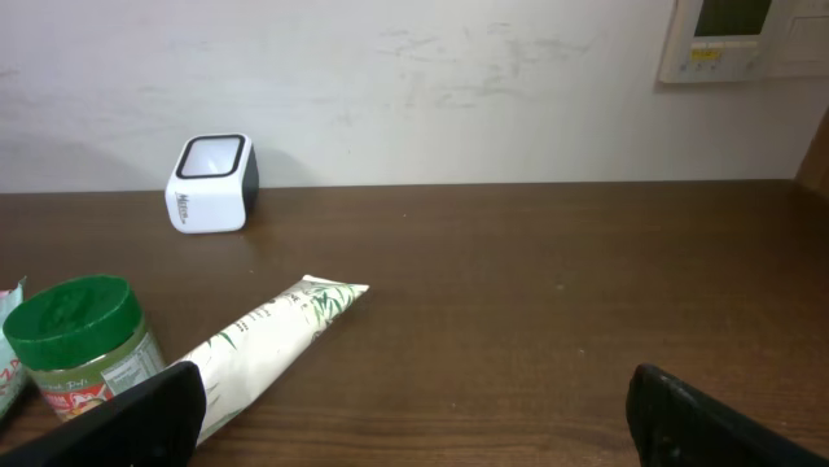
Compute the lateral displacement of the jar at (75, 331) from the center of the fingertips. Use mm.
196 mm left.

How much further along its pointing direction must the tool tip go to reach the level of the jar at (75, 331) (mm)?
Approx. 123 mm.

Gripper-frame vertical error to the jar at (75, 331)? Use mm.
82 mm down.

